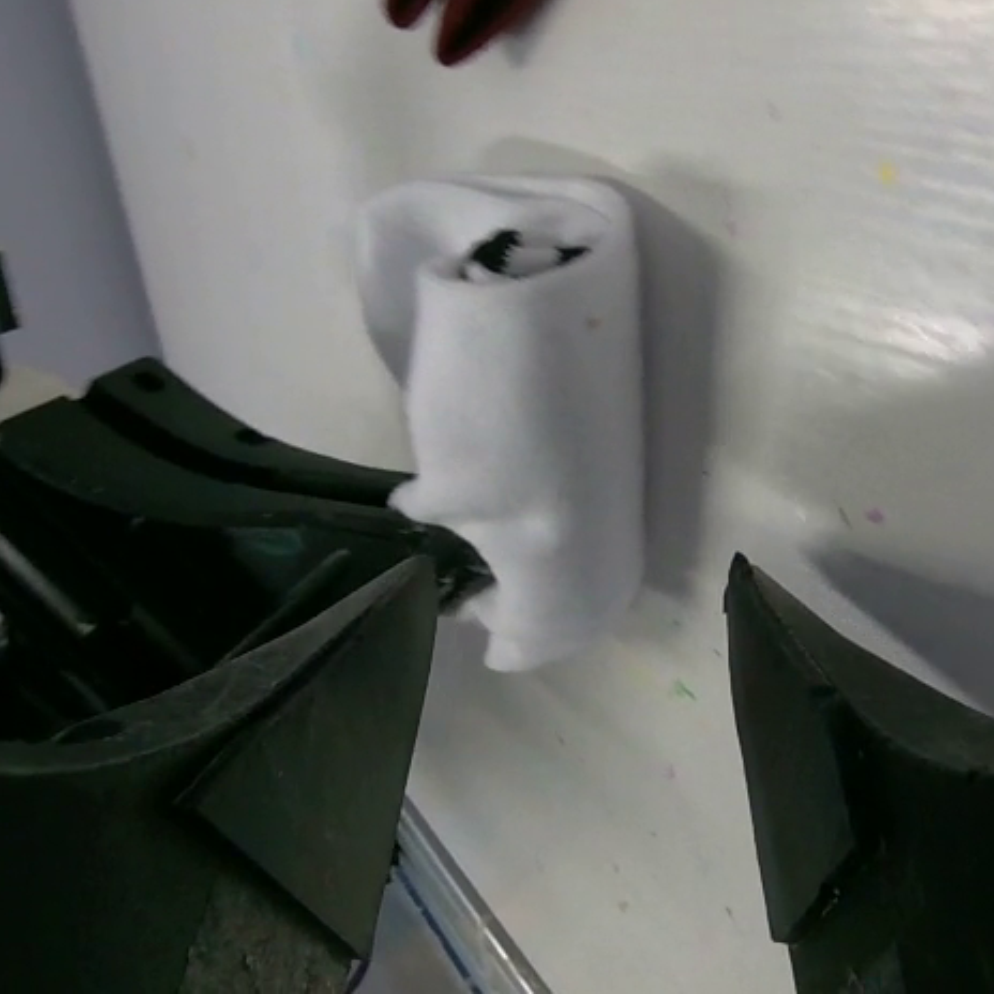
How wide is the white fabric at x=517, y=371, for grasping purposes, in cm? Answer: Maybe 4.5 cm.
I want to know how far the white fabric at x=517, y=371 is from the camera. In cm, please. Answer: Depth: 14.7 cm.
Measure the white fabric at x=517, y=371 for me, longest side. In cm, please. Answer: Roughly 10.4 cm.
